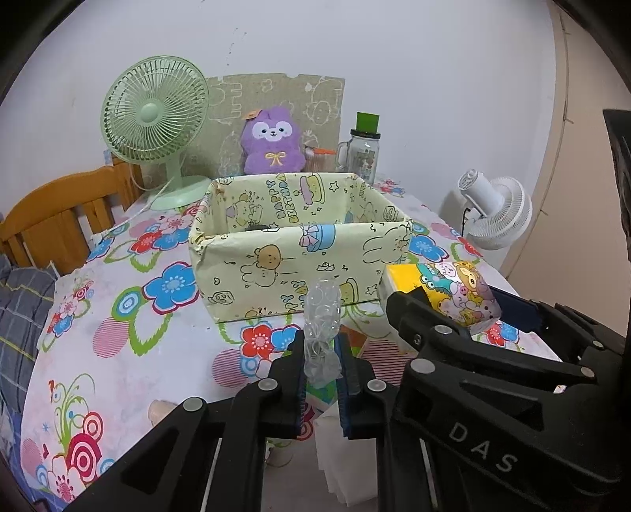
(1) Going by depth from the camera, is the point at (264, 274) the nearer one relative to the point at (502, 162)?
Solution: Yes
(2) Estimate the real-world distance between the desk at (118, 334) and the paper-covered box at (299, 260). [meters] Roughly is fine. Leave out the unit.
Solution: 0.22
(3) Can you tell how far the point at (453, 425) is from the camera? [meters] Roughly is fine. Leave out the unit.
Solution: 0.04
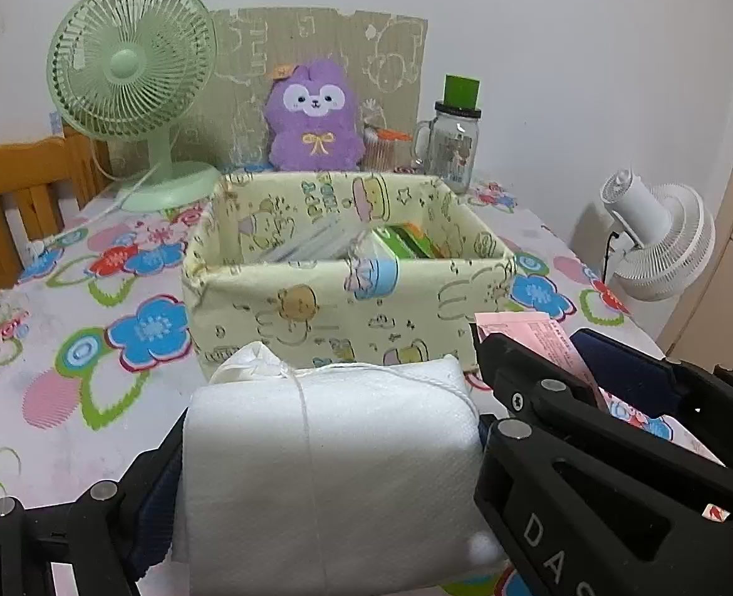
(4) Going by depth from the camera, is the green fan at (131, 61) the nearer one relative to the purple plush at (312, 126)?
Solution: Yes
(5) Estimate the real-world distance between the purple plush at (312, 126) and the green fan at (131, 61). [meters] Roughly is fine. Leave out the unit.
Solution: 0.27
(6) Can you tell how far the point at (434, 395) is from the camera? [meters] Roughly is fine. Leave out the unit.
Solution: 0.10
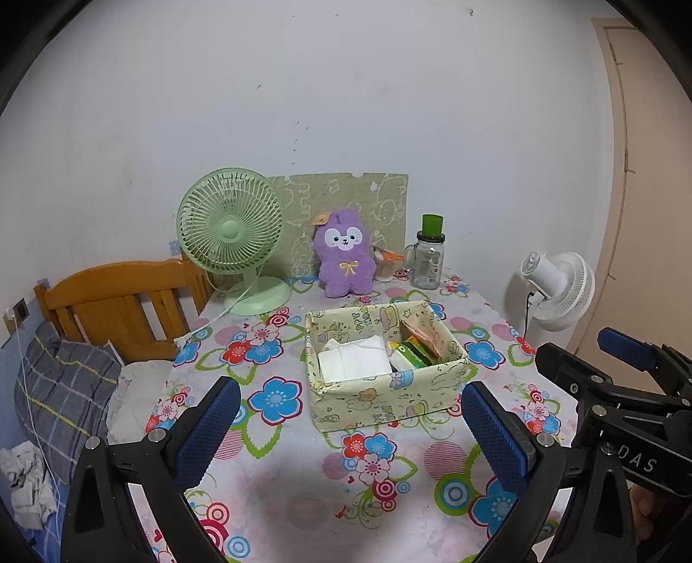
(7) Going by depth from the camera, is the green lid at (432, 226) the nearer one relative to the pale yellow fabric box at (384, 392)?
Solution: No
(8) Estimate the real-world distance between the pale yellow fabric box at (384, 392) and the white fan at (557, 290). [meters] Roughly is fine. Leave out the unit.
Solution: 0.77
(9) Can you tell how far the white fan at (557, 290) is from the camera? [meters] Roughly is fine. Leave out the unit.
Solution: 0.68
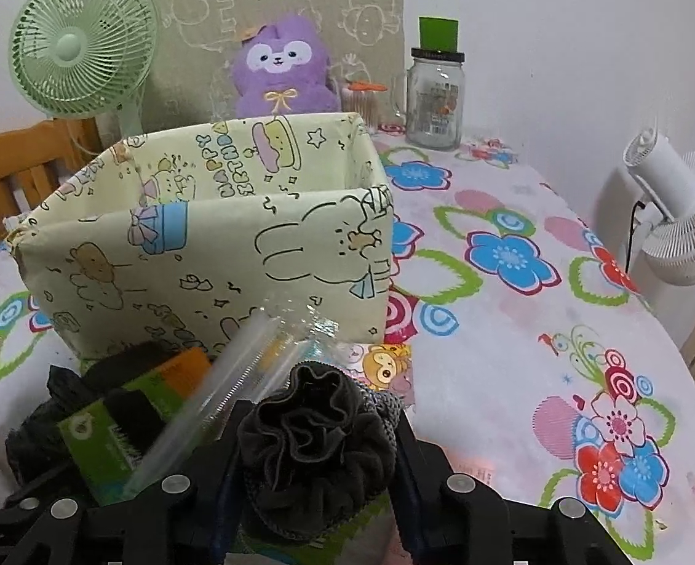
(10) Going by depth from the camera, is the point at (544, 134) the nearer one relative to the paper-wrapped box at (221, 258)?
Solution: No
(11) Estimate the real-world distance between the paper-wrapped box at (221, 258) and the point at (592, 434). [meters] Roughly is fine. Leave out the unit.
Solution: 0.21
(12) Can you tell how far the point at (456, 300) is from the camera? [meters] Roughly is fine. Leave out the unit.
Solution: 0.24
